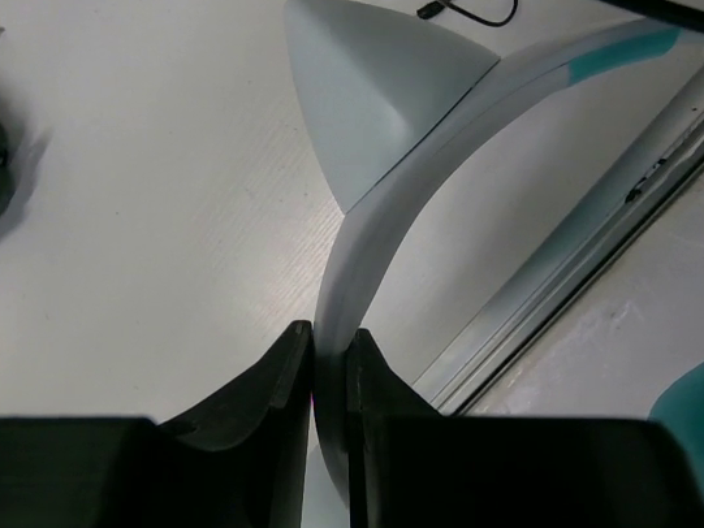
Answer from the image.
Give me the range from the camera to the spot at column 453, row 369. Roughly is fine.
15 inches
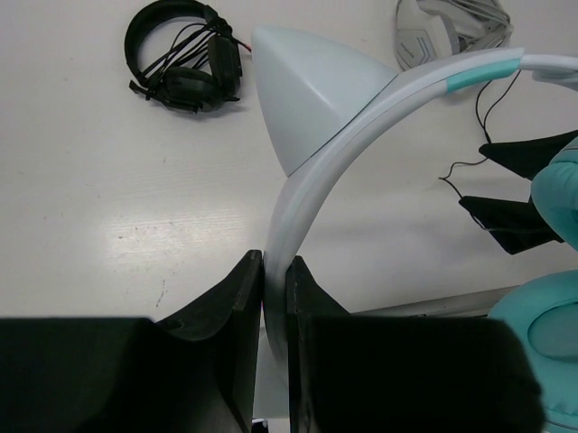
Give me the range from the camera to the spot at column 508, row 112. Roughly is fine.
25 inches
